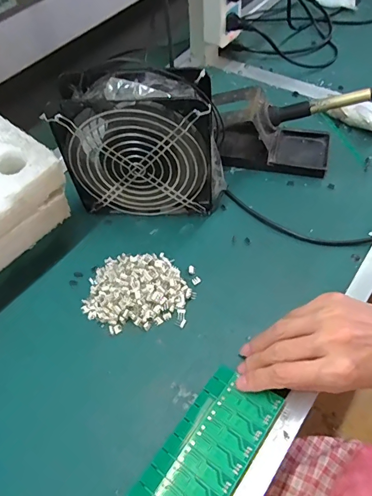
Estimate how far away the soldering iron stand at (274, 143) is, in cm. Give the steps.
Edge pixels: (221, 142), (329, 142)
Physical span ≈ 13.0 cm
Span in the image = 329 - 221 = 108 px
Focal length ≈ 390 px
Distance = focal length * physical span / span in the image = 390 * 13.0 / 108 = 46.9 cm
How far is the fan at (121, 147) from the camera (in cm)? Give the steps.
Edge pixels: (39, 117), (219, 115)
Physical span ≈ 18.6 cm
Span in the image = sqrt((219 - 39)^2 + (117 - 115)^2) = 180 px
Distance = focal length * physical span / span in the image = 390 * 18.6 / 180 = 40.3 cm
